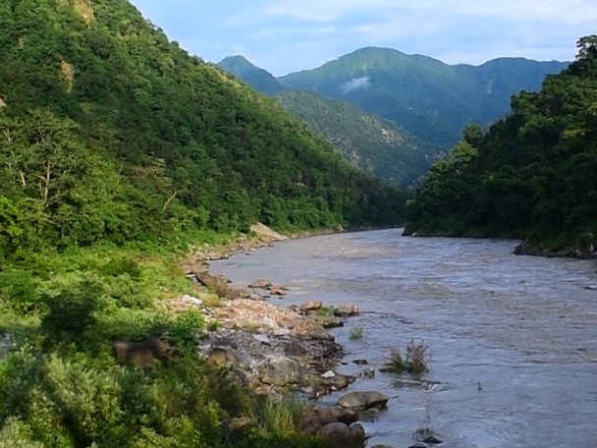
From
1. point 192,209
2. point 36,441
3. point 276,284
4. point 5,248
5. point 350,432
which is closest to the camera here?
point 36,441

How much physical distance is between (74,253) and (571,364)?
2750 cm

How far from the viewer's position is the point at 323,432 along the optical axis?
11.6 m

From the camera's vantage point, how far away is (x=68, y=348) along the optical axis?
13795 mm

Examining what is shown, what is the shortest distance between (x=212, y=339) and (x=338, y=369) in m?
3.72

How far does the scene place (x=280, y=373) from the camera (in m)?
17.1

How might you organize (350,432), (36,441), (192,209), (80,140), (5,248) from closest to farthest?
(36,441) → (350,432) → (5,248) → (80,140) → (192,209)

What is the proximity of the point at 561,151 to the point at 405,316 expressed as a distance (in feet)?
154

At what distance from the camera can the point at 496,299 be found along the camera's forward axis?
2944 centimetres

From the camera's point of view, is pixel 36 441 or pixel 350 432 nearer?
pixel 36 441

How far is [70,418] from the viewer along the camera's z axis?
9618mm

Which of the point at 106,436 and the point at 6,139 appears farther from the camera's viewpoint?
the point at 6,139

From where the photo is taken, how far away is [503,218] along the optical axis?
7344 centimetres

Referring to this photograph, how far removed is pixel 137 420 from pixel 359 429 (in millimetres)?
3445

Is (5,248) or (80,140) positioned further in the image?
(80,140)

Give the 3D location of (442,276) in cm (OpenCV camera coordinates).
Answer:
(757, 276, 3938)

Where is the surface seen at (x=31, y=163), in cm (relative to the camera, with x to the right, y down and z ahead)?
(-1411, -333, 4317)

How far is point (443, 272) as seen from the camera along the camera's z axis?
41.5 m

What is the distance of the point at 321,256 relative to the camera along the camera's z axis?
60.5m

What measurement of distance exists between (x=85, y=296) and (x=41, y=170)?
29211 mm

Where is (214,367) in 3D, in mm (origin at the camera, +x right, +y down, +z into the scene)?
(-1595, 2819, 15584)

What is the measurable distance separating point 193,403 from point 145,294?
1480 cm

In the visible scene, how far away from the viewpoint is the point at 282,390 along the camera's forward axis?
52.9 ft
